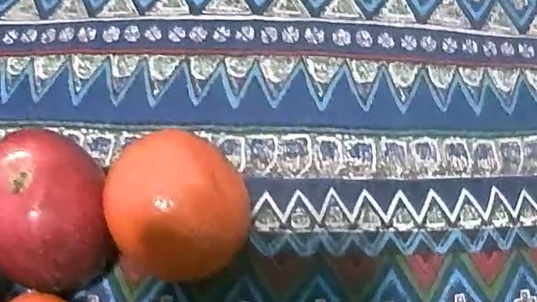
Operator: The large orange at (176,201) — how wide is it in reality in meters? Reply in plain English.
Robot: A gripper closing on the large orange at (176,201) needs an opening of about 0.064 m.
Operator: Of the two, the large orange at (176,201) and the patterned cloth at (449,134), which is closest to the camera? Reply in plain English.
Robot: Of the large orange at (176,201) and the patterned cloth at (449,134), the shallower in depth is the large orange.
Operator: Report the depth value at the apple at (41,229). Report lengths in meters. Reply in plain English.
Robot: Measured from the camera, the apple at (41,229) is 0.174 m away.
